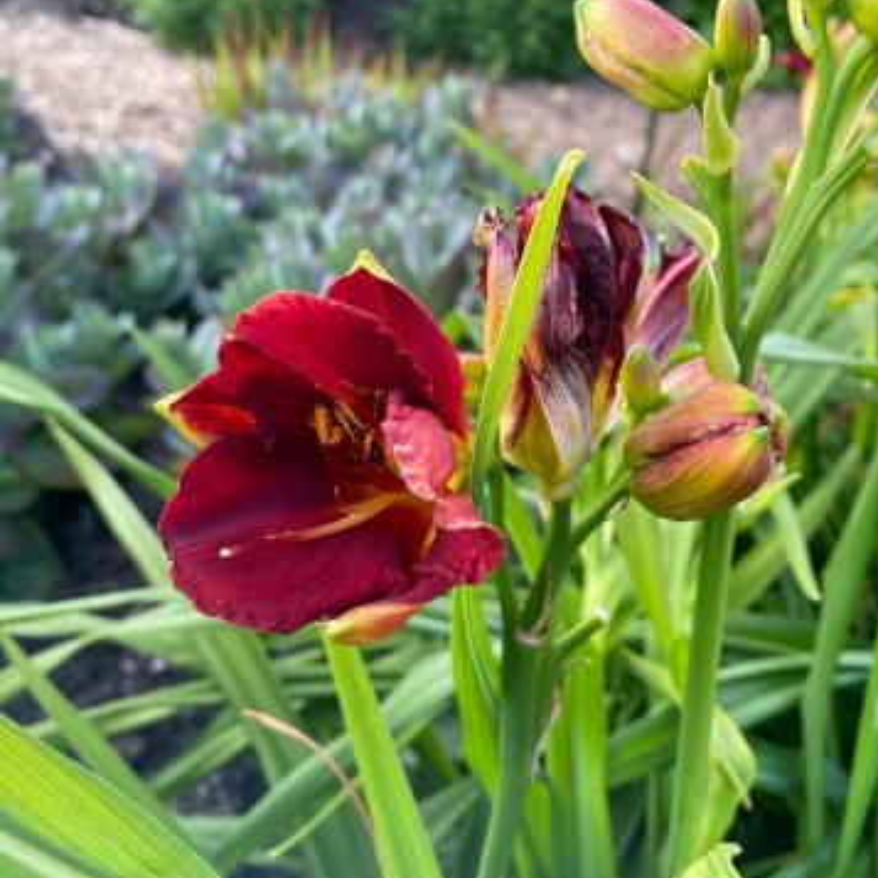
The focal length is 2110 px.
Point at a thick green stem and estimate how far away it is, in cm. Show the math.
Pixel: (726, 254)
Edges: (721, 175), (734, 340)
Span in pixels = sqrt((734 - 721)**2 + (340 - 175)**2) = 166 px
Actual span ~ 4.6 cm
Distance = focal length * actual span / span in pixels = 2110 * 4.6 / 166 = 58.5 cm
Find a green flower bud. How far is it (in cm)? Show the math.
Pixel: (704, 451)
Edges: (633, 488), (783, 411)
Span in pixels = sqrt((783 - 633)**2 + (488 - 411)**2) = 169 px
Actual span ~ 4.4 cm
Distance = focal length * actual span / span in pixels = 2110 * 4.4 / 169 = 54.9 cm
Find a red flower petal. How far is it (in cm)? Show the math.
Pixel: (279, 542)
Edges: (161, 520), (416, 561)
Span in pixels = sqrt((416 - 161)**2 + (561 - 520)**2) = 258 px
Actual span ~ 6.8 cm
Distance = focal length * actual span / span in pixels = 2110 * 6.8 / 258 = 55.6 cm
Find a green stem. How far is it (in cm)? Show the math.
Pixel: (793, 257)
Edges: (743, 379), (852, 151)
Span in pixels = sqrt((852 - 743)**2 + (379 - 151)**2) = 253 px
Actual span ~ 6.9 cm
Distance = focal length * actual span / span in pixels = 2110 * 6.9 / 253 = 57.5 cm
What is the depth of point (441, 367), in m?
0.56
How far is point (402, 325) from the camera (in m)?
0.56
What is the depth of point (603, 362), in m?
0.59
